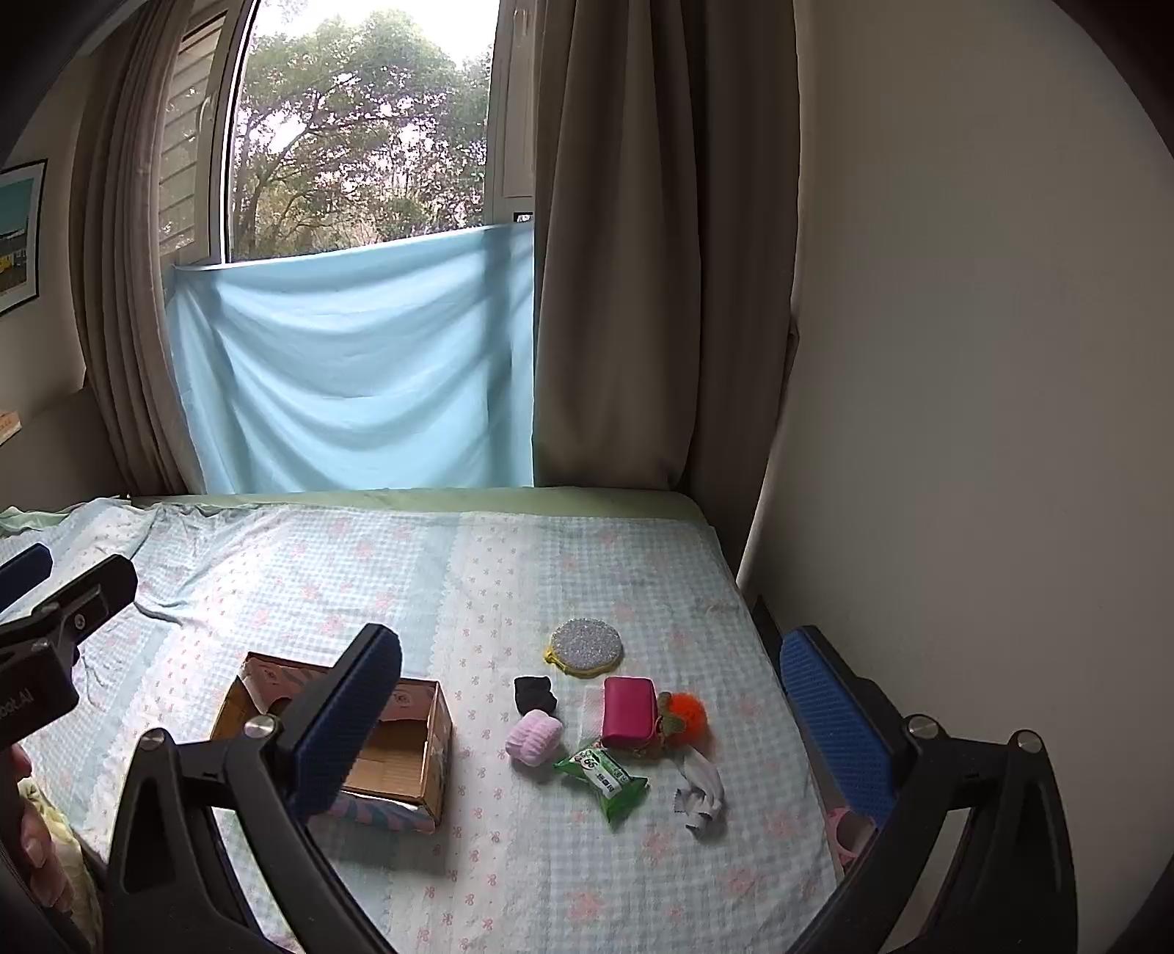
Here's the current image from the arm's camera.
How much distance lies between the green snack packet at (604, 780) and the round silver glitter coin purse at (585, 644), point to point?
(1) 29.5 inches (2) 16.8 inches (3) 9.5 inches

(3) 9.5 inches

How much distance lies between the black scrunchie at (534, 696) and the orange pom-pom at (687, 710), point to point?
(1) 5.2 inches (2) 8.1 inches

(2) 8.1 inches

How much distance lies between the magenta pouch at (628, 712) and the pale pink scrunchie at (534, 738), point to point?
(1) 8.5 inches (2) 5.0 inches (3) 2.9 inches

(2) 5.0 inches

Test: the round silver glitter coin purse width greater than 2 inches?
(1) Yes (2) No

(1) Yes

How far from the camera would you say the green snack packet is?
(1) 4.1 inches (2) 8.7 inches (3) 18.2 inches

(3) 18.2 inches

